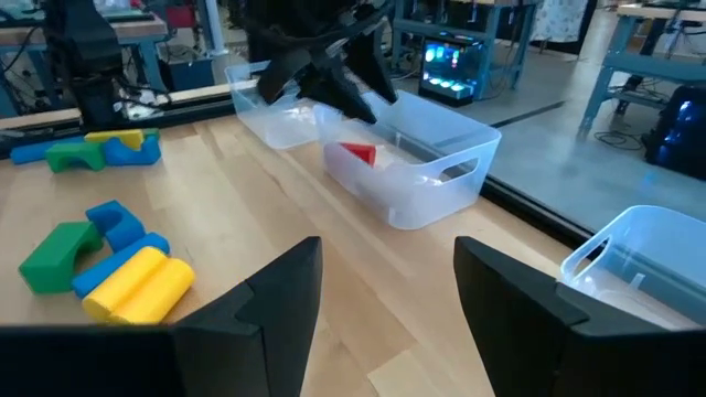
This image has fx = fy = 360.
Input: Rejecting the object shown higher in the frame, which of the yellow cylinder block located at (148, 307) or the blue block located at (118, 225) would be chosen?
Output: The yellow cylinder block.
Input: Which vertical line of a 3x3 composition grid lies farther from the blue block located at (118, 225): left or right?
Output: Right.
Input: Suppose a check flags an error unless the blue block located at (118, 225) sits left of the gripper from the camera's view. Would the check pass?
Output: Yes.
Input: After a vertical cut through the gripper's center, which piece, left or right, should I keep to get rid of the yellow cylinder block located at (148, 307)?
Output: Right.
